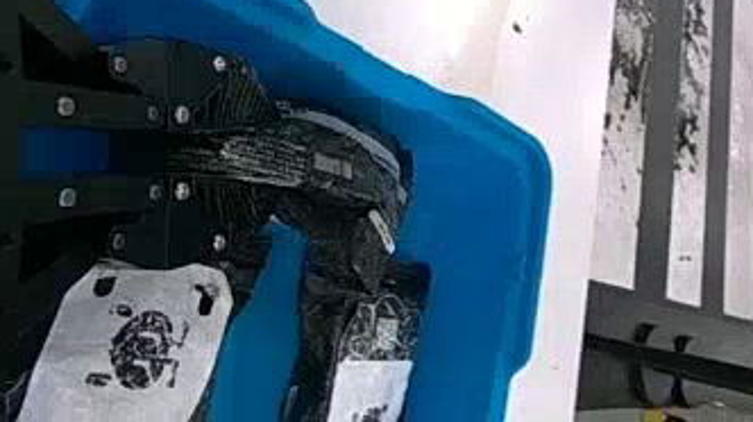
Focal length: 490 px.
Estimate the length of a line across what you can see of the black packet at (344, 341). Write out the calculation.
Real size ≈ 6.0 cm
Edges: (300, 335), (414, 353)
Apparent size = √((414 − 300)² + (353 − 335)²) = 115 px
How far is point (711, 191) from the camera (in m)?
2.645
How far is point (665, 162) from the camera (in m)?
2.283
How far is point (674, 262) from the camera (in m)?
2.285
